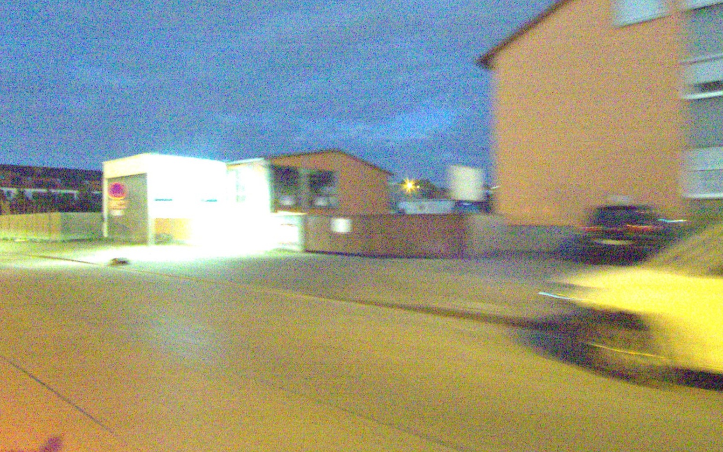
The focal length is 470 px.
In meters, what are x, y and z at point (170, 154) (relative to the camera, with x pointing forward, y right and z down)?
(19.92, -8.42, -3.08)

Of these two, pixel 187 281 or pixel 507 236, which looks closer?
pixel 187 281

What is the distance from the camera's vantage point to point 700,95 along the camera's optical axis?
15.2 metres

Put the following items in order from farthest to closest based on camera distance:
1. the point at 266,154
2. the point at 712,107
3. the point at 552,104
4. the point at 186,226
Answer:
the point at 186,226
the point at 266,154
the point at 552,104
the point at 712,107

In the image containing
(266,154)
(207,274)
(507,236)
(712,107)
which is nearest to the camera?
(207,274)

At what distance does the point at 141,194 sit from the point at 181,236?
549 centimetres

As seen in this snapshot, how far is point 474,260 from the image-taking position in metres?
14.7

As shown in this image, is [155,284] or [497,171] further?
[497,171]

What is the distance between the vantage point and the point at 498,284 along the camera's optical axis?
9.69m

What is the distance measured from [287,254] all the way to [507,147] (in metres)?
9.88

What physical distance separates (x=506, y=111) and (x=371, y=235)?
23.8 feet

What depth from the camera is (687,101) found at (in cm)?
1535

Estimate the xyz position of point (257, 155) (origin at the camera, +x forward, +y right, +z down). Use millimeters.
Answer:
(21716, -4937, -3246)

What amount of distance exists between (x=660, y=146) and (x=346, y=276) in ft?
38.0

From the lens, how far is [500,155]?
19.1m

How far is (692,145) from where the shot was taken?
1546 centimetres

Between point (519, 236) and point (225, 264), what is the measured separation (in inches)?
444

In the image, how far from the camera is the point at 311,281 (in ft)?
36.9

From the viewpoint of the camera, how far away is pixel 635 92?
16240 millimetres

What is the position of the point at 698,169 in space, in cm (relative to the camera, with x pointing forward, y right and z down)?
(1548, 1065, -175)

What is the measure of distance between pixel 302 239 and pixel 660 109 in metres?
13.9

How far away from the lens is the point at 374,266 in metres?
13.5

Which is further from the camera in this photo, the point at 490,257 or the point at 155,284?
the point at 490,257
